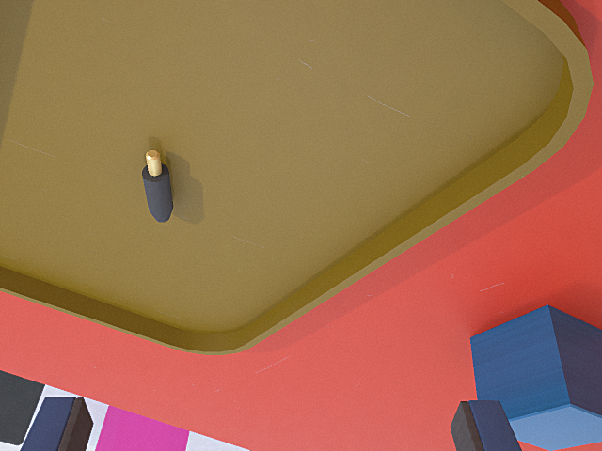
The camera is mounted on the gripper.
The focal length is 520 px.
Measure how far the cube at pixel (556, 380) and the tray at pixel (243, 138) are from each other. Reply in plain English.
Somewhere around 7.6 in.
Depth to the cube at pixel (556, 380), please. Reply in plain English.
Looks like 10.3 in.
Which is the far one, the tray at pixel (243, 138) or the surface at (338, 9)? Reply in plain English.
The tray at pixel (243, 138) is further.
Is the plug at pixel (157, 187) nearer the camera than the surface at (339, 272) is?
yes
